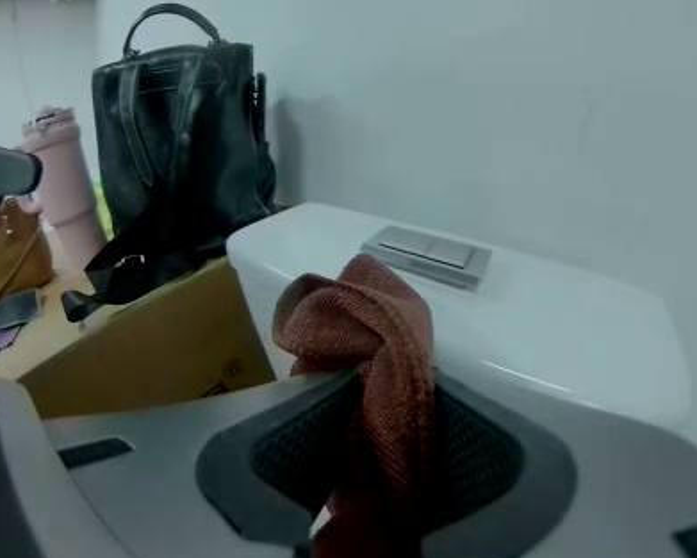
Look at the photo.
In terms of distance to the camera, between the spot at column 148, row 138 and the spot at column 626, row 166 the larger belongs to the spot at column 148, row 138.
In terms of distance to the camera, between the spot at column 498, row 277 and the spot at column 494, row 207 the larger belongs to the spot at column 494, row 207.
In terms of distance to the camera, between the spot at column 533, row 24 and the spot at column 295, row 91 the larger belongs to the spot at column 295, row 91.
Measured point to point, the spot at column 533, row 24 and the spot at column 295, row 91 are 36cm apart.
The spot at column 182, row 396 is at a depth of 38cm.
The estimated distance from the spot at column 498, row 277 to the spot at column 148, row 138 is 40cm.
The distance of the spot at column 626, row 166 from the spot at column 494, row 207 is about 14cm.
